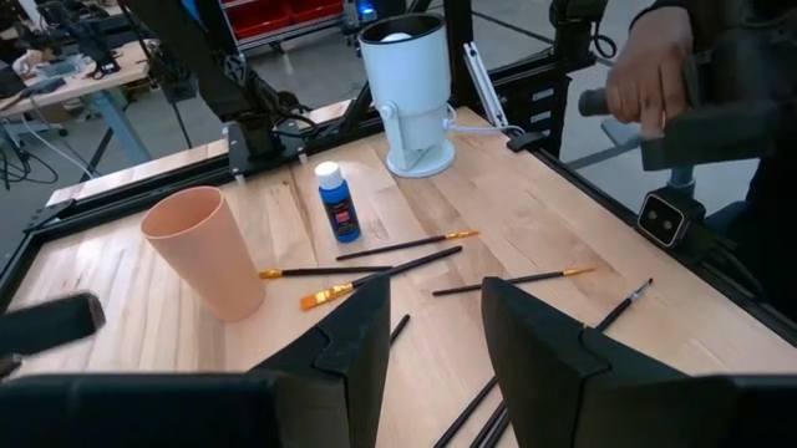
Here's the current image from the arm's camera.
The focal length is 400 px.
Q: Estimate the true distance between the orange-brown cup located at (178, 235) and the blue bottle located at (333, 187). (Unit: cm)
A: 16.5 centimeters
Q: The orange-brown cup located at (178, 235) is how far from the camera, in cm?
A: 34.8 centimeters
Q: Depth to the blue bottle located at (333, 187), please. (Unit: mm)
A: 452 millimeters
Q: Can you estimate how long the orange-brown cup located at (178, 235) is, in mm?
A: 144 millimeters
